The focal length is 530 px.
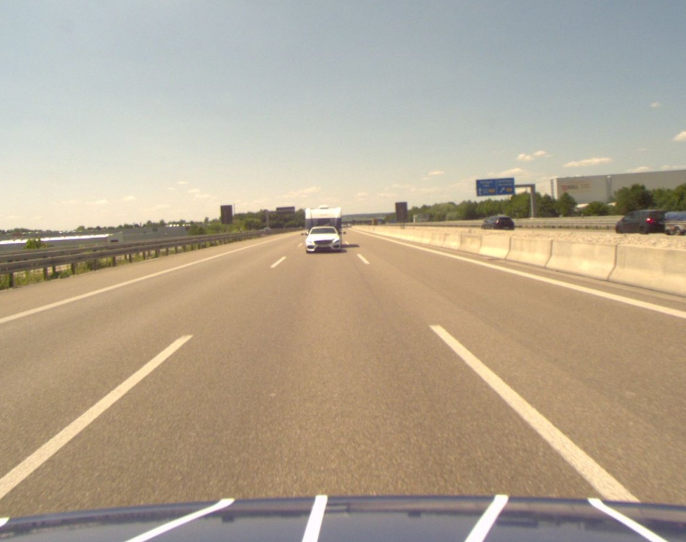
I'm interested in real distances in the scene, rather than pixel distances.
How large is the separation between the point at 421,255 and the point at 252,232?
4153 centimetres

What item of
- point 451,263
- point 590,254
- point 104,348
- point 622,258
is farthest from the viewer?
point 451,263

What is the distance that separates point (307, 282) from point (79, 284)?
7.43 meters

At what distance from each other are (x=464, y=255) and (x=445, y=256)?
82 cm

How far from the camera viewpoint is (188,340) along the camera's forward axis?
7.84 metres

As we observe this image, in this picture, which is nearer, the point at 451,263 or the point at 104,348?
the point at 104,348

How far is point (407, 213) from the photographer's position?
55.5 m

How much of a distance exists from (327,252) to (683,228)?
18864 millimetres

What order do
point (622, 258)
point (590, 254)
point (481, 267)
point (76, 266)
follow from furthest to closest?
1. point (76, 266)
2. point (481, 267)
3. point (590, 254)
4. point (622, 258)

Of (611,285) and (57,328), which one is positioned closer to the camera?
(57,328)

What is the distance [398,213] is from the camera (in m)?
55.6

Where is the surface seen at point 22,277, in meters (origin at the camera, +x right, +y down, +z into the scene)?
(-10.45, 0.19, 16.97)

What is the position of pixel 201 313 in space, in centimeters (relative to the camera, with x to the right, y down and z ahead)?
(-274, 79, 1019)

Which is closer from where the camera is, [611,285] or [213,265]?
[611,285]

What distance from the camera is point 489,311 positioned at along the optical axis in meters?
9.49

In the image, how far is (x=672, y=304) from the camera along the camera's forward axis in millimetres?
9571

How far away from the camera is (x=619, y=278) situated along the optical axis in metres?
11.9

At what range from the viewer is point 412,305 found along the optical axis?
10425mm

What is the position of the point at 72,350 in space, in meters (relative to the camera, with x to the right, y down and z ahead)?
(-3.83, 1.11, 7.47)

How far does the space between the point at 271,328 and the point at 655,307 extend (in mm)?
6451

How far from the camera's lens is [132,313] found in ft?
34.5

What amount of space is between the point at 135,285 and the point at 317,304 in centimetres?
739

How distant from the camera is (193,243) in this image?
36.4 metres
